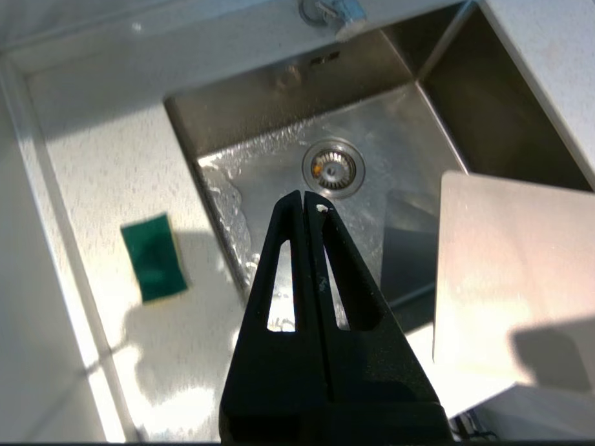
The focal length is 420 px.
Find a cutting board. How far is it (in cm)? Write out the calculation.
Location: (553, 272)
Edges: (547, 385), (577, 192)
Apparent size = sqrt((577 - 547)**2 + (385 - 192)**2) = 195 px
Actual size ~ 24.7 cm
Distance from the camera = focal length * actual size / apparent size = 420 * 24.7 / 195 = 53.2 cm
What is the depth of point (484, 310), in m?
0.49
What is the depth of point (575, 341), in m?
0.49
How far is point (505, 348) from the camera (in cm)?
48.5
